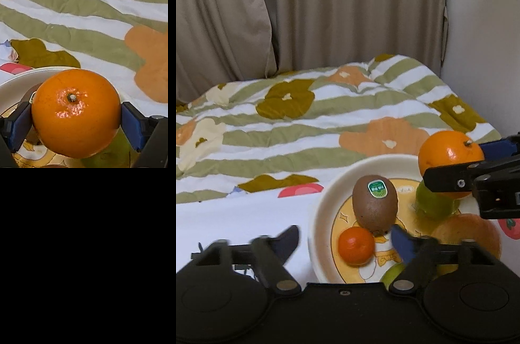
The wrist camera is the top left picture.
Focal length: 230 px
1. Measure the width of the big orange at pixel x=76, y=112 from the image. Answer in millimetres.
50 mm.
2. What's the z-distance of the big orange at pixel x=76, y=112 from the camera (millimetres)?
118 mm.
